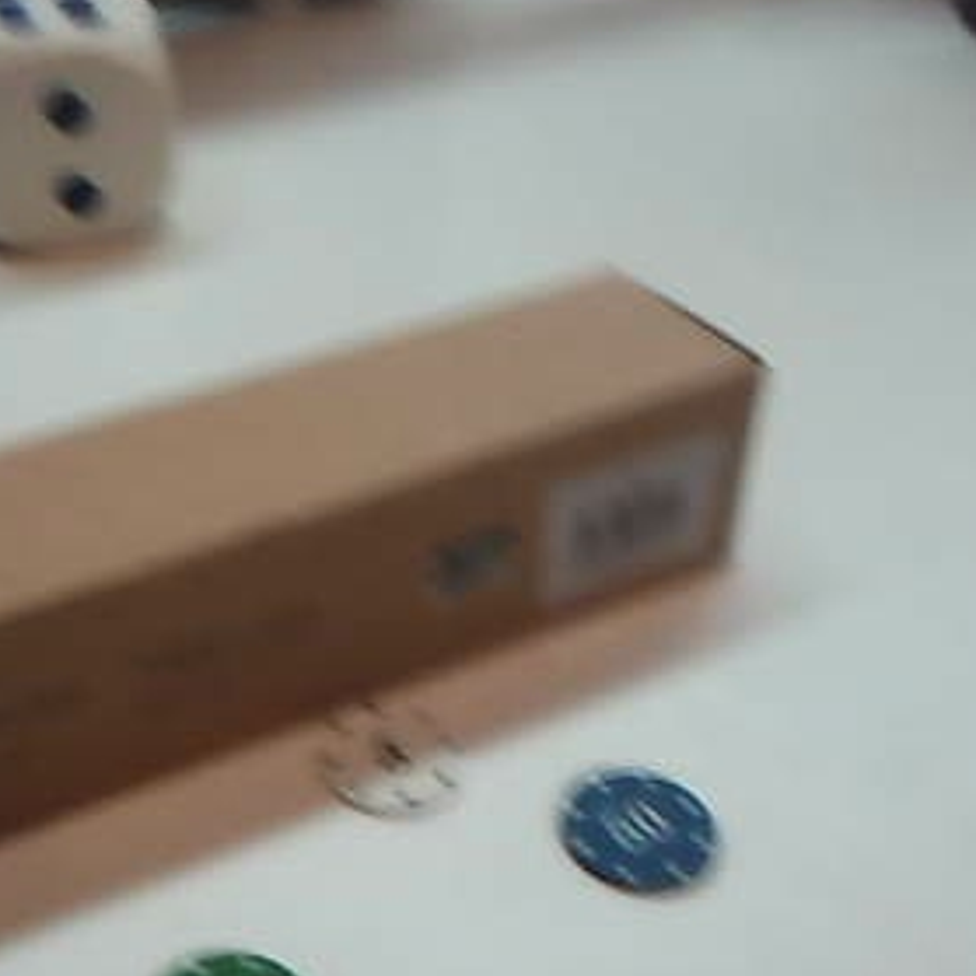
The span of the blue chip at pixel (634, 827) from edge to edge is 37 mm.
The distance from the camera to the blue chip at pixel (634, 827) is 388 mm.
